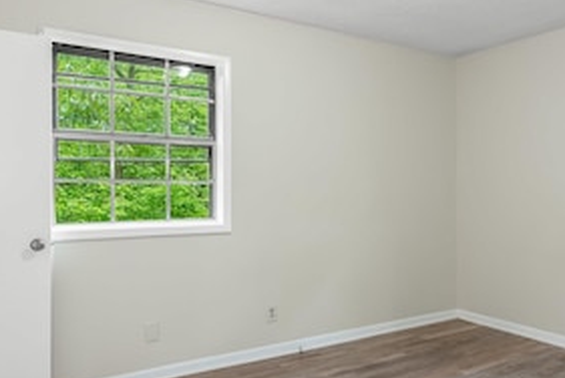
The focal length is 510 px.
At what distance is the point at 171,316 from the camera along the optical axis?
144 inches

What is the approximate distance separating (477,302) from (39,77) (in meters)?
3.96

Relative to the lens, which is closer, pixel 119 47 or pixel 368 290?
pixel 119 47

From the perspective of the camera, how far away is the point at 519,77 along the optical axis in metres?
4.27

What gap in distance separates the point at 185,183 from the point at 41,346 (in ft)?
4.35

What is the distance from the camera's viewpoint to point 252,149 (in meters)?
3.95

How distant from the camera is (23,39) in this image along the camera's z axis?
313 centimetres

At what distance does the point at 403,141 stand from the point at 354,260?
1.19m

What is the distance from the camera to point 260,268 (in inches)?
157

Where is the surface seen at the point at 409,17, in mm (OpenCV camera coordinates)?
(997, -1327, 3866)

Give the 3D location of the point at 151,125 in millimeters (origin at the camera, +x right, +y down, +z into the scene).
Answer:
(-864, -437, 3738)

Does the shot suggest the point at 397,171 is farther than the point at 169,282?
Yes

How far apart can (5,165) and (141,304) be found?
117cm

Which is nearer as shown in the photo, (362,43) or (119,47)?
(119,47)

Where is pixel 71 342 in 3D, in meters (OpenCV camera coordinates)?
(-1.25, 0.94, 3.37)

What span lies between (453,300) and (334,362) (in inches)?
68.5

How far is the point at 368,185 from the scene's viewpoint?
14.7ft

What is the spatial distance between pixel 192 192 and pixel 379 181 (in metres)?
1.63

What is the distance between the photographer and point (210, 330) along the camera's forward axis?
12.4ft

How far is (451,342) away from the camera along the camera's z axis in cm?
411

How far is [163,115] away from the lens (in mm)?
3749
